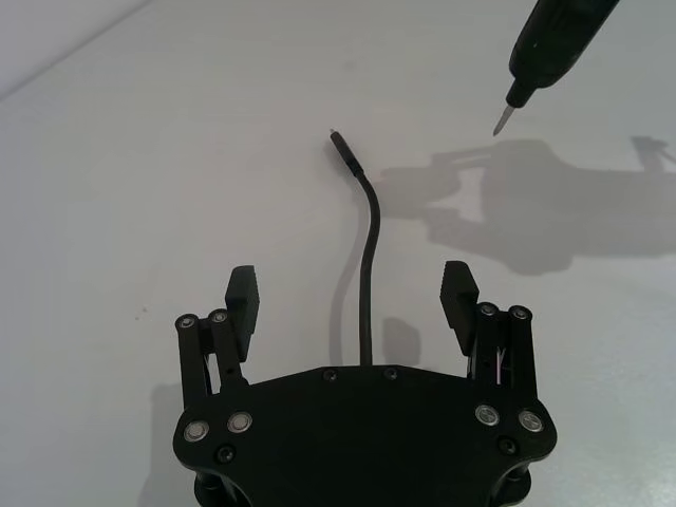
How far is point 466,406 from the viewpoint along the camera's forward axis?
0.352 feet

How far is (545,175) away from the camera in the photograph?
0.825ft

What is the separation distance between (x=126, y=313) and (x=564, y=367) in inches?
9.17

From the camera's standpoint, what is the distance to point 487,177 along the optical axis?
10.14 inches

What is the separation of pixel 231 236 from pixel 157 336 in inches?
2.89

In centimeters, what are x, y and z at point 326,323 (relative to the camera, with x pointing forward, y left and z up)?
(22.0, 0.5, -3.6)

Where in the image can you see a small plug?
(344,149)

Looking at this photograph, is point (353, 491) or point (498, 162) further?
point (498, 162)

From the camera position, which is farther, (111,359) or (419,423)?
(111,359)

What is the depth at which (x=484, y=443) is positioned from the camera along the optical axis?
0.099 meters

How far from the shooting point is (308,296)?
0.230 metres

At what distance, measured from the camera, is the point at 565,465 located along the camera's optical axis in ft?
0.549

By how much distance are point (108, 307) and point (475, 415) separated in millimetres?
218

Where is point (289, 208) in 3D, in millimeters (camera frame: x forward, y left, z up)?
(269, 30, 30)

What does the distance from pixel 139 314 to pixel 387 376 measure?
17.6 cm

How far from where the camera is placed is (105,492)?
0.183 meters

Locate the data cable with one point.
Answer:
[370,243]

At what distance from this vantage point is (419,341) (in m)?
0.207
